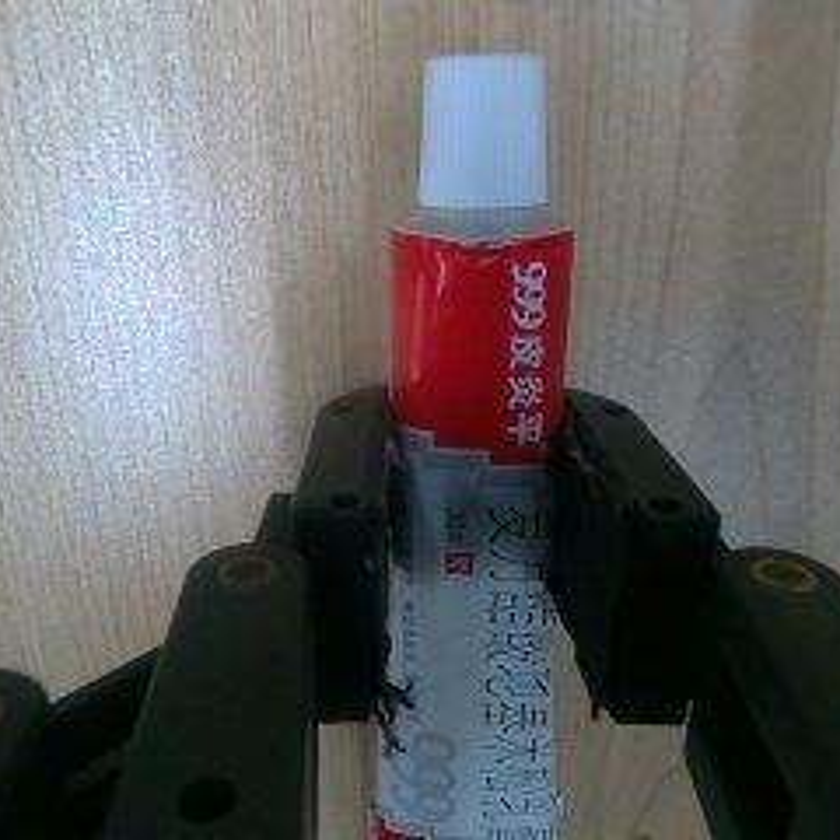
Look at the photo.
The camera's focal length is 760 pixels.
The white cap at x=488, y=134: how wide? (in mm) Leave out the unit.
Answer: 11
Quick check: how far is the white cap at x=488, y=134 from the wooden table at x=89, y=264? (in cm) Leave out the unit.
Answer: 5.9
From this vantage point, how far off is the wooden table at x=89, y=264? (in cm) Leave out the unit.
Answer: 10.0
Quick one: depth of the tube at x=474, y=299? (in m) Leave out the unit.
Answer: 0.073
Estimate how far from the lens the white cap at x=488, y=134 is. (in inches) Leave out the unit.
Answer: 2.7
